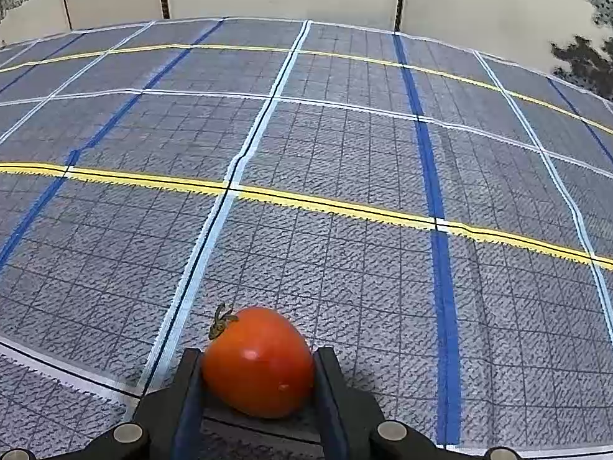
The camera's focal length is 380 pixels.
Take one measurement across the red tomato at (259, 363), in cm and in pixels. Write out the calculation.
Actual size ≈ 3.3 cm
Edges: (247, 416), (272, 309)
Size in pixels = √((272 − 247)² + (416 − 309)²) = 110 px
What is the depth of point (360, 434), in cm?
7.7
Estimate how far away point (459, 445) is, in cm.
10.6
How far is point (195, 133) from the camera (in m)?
0.225
